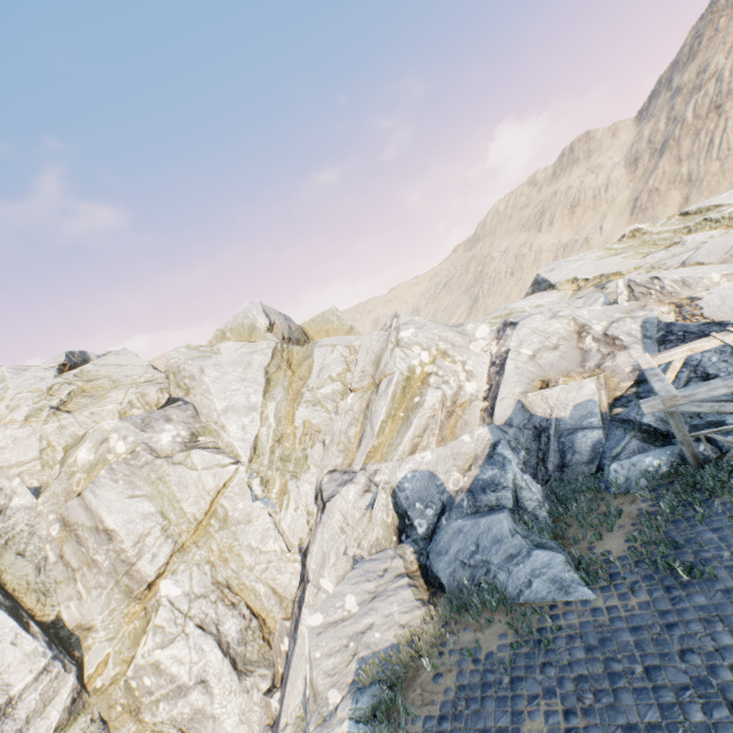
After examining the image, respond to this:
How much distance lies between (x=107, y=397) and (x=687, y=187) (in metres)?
73.2

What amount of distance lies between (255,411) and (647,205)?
69.7m

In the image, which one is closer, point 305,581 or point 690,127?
point 305,581

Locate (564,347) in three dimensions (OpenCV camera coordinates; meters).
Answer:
(7.70, -0.74, 14.28)

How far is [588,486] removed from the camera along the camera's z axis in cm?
1005

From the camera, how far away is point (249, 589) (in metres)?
15.0

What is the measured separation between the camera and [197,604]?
1457 cm

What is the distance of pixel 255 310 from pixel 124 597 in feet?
50.0

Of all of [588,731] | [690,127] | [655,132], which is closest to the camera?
[588,731]

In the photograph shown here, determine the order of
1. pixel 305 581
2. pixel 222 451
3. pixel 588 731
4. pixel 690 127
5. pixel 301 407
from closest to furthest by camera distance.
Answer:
pixel 588 731
pixel 305 581
pixel 222 451
pixel 301 407
pixel 690 127

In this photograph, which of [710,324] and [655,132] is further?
[655,132]

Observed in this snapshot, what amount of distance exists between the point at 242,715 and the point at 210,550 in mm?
5692

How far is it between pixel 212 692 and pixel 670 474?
16515 mm

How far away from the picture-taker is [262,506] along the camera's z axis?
1597 cm

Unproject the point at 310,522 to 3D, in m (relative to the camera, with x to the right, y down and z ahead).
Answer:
(-2.35, 6.60, 15.48)

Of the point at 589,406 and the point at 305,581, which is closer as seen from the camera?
the point at 589,406

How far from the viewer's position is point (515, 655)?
21.4ft

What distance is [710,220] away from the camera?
19.3 metres

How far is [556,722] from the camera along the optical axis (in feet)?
17.3

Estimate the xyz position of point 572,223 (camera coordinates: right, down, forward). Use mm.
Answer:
(43718, -30323, 77938)

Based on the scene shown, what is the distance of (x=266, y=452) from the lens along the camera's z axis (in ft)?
57.0

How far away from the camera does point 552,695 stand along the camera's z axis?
5609 millimetres

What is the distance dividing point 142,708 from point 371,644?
12595 millimetres
